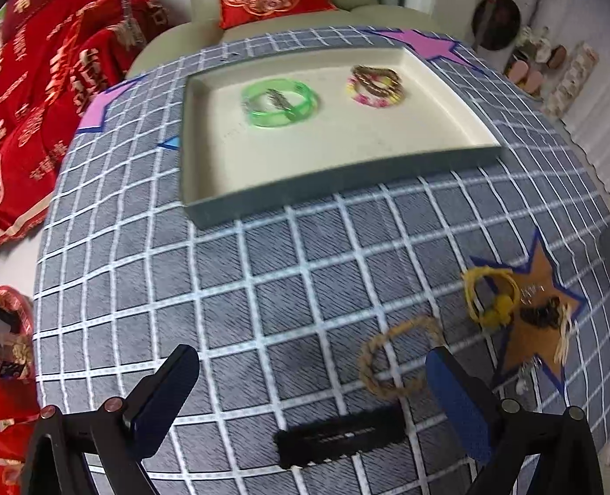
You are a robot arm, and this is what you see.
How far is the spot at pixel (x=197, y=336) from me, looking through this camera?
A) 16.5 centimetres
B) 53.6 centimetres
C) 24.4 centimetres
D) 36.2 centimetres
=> A
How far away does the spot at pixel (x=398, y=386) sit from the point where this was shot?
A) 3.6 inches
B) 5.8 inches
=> B
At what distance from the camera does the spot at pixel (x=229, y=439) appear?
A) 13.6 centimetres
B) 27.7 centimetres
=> A
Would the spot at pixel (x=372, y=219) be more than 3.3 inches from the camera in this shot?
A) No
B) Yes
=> B
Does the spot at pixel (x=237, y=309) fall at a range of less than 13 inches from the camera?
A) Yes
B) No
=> A
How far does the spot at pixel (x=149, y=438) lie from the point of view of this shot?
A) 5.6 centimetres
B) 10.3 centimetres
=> A
